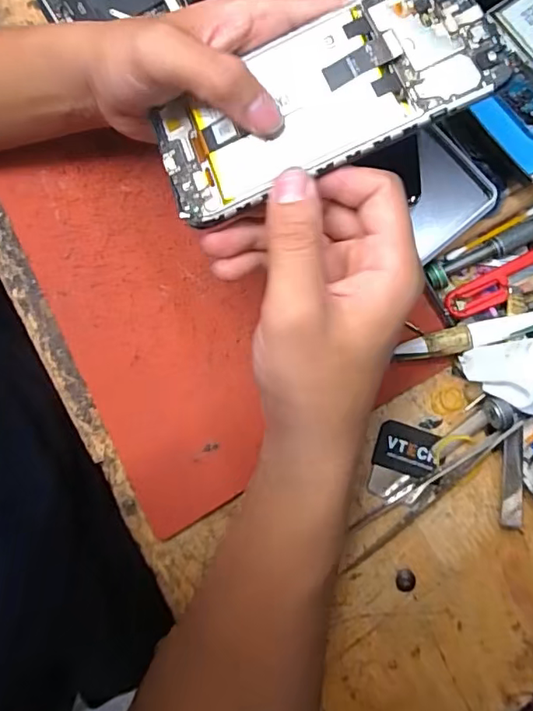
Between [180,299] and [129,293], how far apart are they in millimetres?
31

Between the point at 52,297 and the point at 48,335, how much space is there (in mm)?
23

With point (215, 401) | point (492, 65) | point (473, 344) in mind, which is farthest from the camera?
point (215, 401)

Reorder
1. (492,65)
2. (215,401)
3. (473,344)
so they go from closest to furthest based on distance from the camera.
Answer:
(492,65)
(473,344)
(215,401)

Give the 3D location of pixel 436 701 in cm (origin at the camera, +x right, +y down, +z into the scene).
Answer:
(9.3, 17.1, 33.8)

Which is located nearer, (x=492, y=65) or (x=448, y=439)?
(x=492, y=65)

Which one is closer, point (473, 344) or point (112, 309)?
point (473, 344)

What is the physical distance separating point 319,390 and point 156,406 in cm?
14.3

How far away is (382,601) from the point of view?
342 millimetres

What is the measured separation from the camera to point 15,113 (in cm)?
27.6

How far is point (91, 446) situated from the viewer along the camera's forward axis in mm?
346

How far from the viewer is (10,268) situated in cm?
34.2

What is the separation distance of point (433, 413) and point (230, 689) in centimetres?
16.4

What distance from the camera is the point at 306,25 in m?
0.23

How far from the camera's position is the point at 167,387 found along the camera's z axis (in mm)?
338

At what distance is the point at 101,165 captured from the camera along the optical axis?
0.33 meters

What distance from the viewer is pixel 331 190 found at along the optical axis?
233 millimetres

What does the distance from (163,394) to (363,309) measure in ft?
0.52

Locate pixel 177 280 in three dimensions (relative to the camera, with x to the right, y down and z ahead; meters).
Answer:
(-0.054, -0.053, 0.333)

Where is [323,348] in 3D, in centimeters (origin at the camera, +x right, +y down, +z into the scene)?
(2.3, -0.7, 21.8)

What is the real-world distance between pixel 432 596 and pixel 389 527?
0.04 metres

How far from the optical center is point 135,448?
1.131 ft

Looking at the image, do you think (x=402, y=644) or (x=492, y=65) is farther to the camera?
(x=402, y=644)
